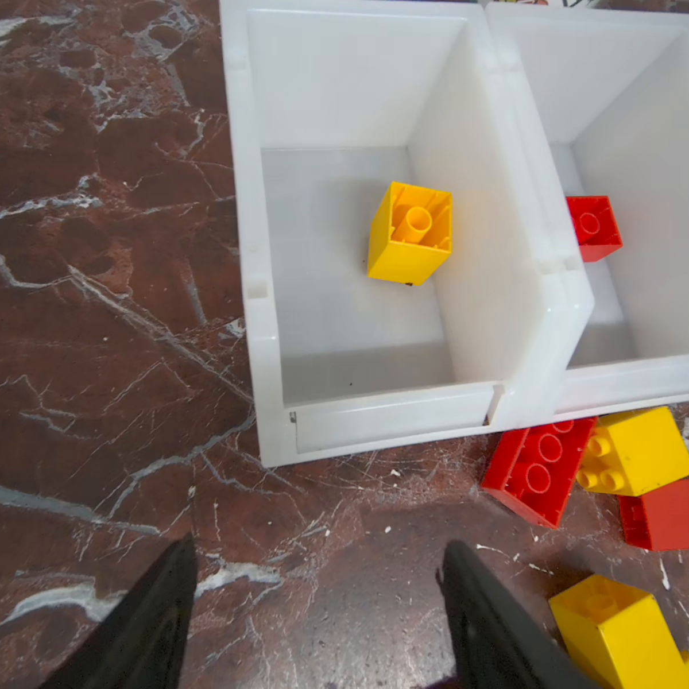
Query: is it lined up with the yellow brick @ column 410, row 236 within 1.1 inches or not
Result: no
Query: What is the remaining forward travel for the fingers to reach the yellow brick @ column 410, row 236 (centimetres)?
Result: 12.9 centimetres
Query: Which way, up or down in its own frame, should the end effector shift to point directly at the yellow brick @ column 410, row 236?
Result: up
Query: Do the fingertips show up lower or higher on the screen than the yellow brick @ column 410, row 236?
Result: lower
